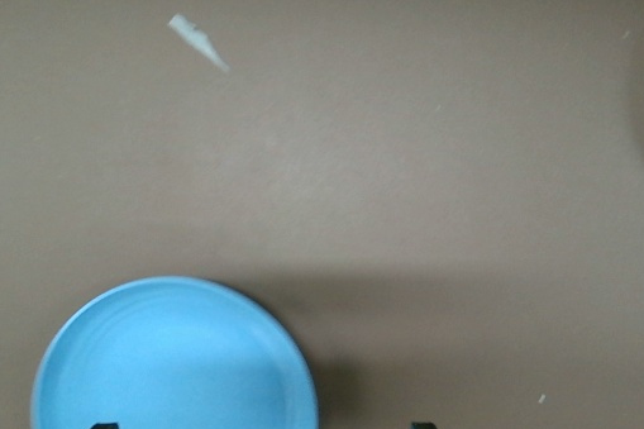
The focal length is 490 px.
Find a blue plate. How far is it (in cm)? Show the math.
Position in the image: (176, 360)
Opposite edges: (32, 411), (316, 411)
Apparent span = 316 - 32 = 284 px
Physical span ≈ 19.8 cm
Depth = focal length · physical span / apparent span = 490 · 19.8 / 284 = 34.2 cm
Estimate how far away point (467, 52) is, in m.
0.337
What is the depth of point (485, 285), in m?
0.347
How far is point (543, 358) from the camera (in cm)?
34.9
